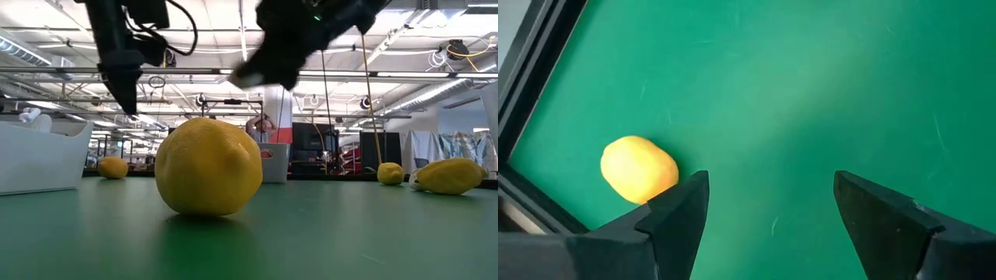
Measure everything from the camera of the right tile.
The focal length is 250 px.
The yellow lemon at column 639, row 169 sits 14.1 centimetres from the gripper's fingertips.
